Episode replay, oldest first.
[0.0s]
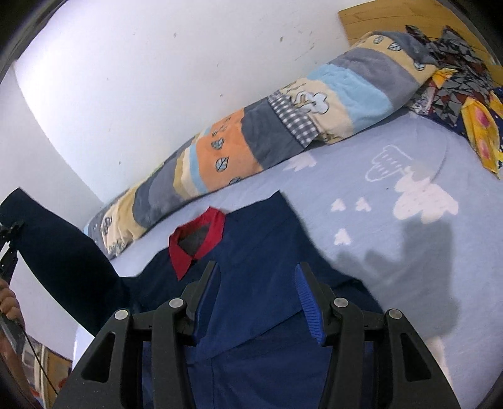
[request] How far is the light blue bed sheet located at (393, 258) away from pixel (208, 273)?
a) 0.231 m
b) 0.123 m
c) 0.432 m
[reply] a) 0.231 m
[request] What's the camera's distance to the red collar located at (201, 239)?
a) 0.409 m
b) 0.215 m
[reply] a) 0.409 m
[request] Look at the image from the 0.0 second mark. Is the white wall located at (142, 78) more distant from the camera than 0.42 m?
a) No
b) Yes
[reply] b) Yes
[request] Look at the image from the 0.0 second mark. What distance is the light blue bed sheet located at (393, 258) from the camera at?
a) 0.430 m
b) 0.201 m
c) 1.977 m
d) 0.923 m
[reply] b) 0.201 m
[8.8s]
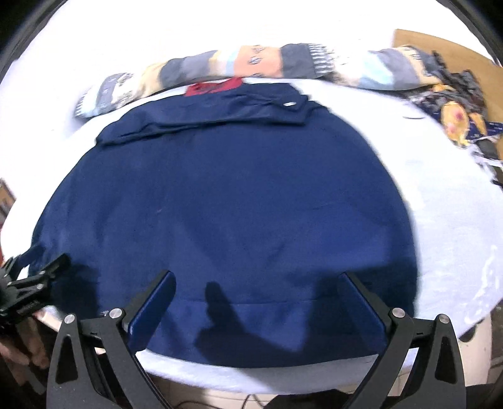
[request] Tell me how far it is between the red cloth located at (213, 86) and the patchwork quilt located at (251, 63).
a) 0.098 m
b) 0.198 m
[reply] b) 0.198 m
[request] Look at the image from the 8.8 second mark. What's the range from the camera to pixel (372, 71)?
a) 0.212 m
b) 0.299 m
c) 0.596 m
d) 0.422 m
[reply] d) 0.422 m
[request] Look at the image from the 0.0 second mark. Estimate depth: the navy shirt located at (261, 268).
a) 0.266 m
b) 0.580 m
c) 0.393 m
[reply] a) 0.266 m
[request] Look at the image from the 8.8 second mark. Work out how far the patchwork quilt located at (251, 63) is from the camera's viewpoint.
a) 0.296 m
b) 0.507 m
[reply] b) 0.507 m
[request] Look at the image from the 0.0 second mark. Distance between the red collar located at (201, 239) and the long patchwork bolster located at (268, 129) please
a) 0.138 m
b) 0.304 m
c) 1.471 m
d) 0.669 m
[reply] b) 0.304 m
